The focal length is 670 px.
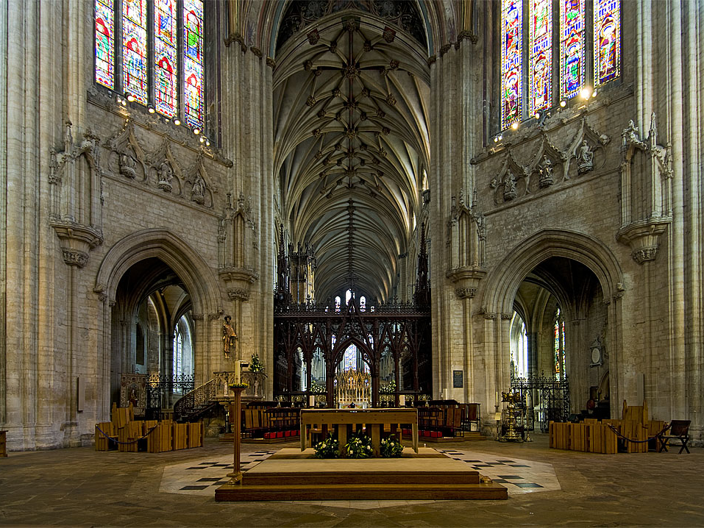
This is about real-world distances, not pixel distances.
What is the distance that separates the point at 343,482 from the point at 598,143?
599 inches

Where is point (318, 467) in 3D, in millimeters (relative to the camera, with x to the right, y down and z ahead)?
(-527, 3169, 10382)

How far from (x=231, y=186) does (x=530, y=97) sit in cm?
1191

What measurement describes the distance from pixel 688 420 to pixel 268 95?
831 inches

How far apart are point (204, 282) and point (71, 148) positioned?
7740 mm

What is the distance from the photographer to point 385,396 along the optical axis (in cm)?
2667

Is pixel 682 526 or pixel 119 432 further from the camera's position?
pixel 119 432

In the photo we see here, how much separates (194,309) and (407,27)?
1720 cm

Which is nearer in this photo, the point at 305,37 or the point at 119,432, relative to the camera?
the point at 119,432

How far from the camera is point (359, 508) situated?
870 centimetres

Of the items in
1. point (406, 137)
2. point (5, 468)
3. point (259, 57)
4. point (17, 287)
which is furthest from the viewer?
point (406, 137)

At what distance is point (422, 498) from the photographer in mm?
9282

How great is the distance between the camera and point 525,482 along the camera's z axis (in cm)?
1078

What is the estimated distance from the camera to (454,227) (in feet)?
84.3

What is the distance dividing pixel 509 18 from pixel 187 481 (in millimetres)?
21613

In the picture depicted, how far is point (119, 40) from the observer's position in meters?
21.9

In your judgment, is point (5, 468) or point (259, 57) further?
point (259, 57)

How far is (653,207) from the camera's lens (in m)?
18.0

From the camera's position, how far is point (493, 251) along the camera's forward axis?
2496cm

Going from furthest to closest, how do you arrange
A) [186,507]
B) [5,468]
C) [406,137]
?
[406,137]
[5,468]
[186,507]

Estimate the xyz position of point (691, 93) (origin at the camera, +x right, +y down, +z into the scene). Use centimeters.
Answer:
(901, -452, 1771)

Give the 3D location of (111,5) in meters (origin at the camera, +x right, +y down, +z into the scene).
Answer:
(-7.94, -8.53, 21.98)

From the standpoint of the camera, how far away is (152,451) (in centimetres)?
1651
